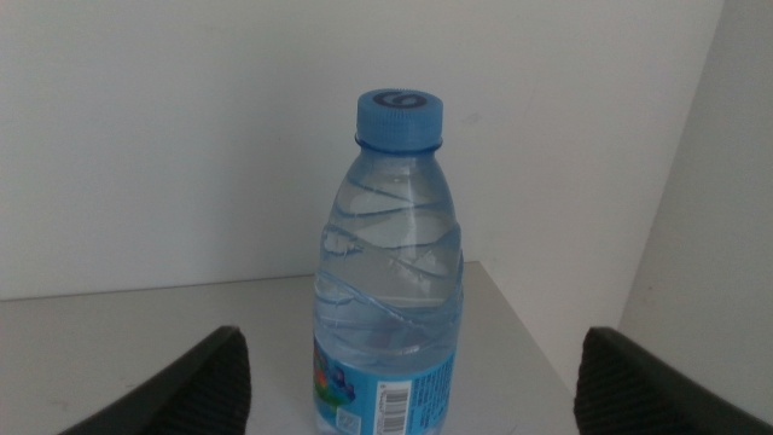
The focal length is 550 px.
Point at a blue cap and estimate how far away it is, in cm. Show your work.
Pixel: (401, 119)
Opposite edges: (356, 119), (442, 123)
Apparent size = sqrt((442 - 356)^2 + (123 - 119)^2) = 86 px
True size: about 3.2 cm
Depth = focal length * true size / apparent size = 550 * 3.2 / 86 = 20.5 cm
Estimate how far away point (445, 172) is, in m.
0.360
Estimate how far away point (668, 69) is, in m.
0.357
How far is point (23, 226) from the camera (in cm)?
31.5
